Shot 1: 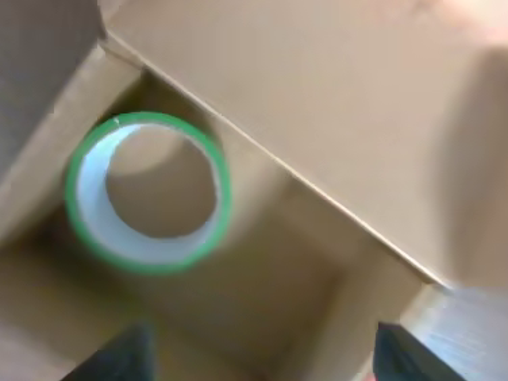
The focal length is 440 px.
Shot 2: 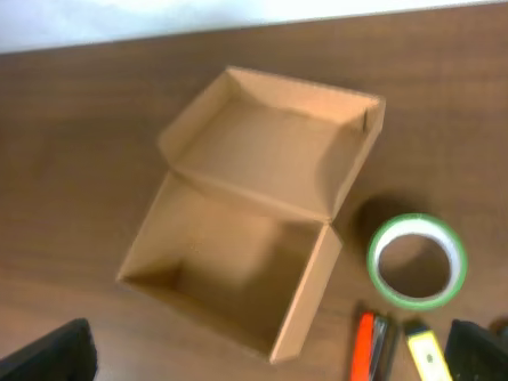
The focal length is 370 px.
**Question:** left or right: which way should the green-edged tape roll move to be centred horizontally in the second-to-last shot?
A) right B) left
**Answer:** A)

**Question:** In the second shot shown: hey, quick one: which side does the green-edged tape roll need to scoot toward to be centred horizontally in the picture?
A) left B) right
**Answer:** A)

